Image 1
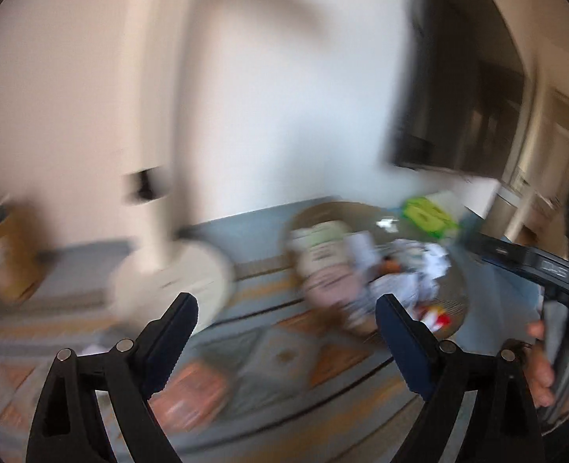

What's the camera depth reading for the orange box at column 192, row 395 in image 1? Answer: 6.9 inches
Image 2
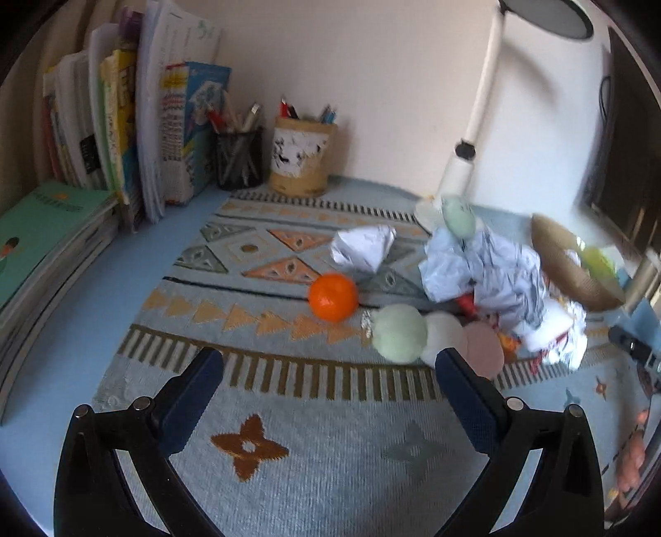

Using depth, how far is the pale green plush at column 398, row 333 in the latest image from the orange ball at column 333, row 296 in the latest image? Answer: 2.1 inches
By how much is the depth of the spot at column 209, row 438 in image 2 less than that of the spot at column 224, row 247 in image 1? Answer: 9.4 inches
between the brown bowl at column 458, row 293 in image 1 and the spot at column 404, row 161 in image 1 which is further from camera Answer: the spot at column 404, row 161 in image 1
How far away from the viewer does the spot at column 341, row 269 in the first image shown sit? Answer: 8.6 inches
